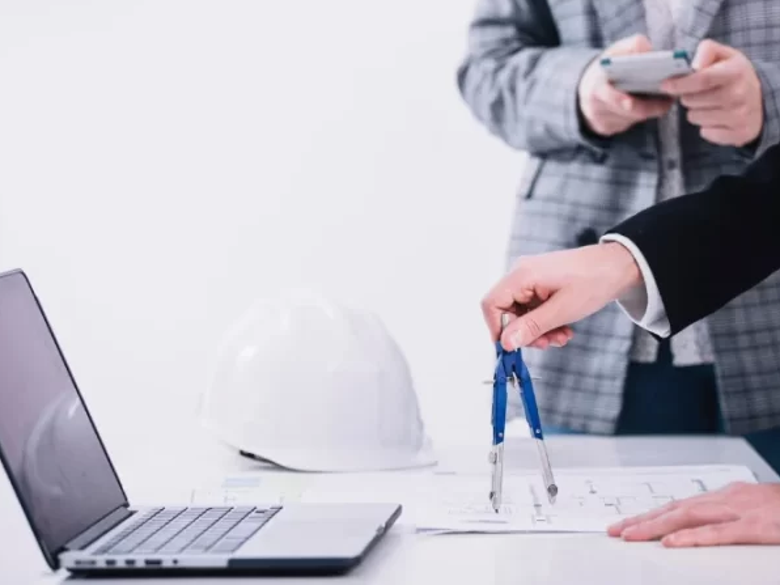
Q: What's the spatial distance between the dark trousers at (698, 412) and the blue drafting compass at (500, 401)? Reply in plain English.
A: My estimate is 0.49 meters.
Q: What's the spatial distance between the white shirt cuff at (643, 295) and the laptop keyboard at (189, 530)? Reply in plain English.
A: My estimate is 0.48 meters.
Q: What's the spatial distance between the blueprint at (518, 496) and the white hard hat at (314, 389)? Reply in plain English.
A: My estimate is 0.26 meters.
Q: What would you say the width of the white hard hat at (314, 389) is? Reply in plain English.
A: Somewhere near 0.24 meters.
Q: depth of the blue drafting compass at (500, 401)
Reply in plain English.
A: 1.62 meters, roughly.
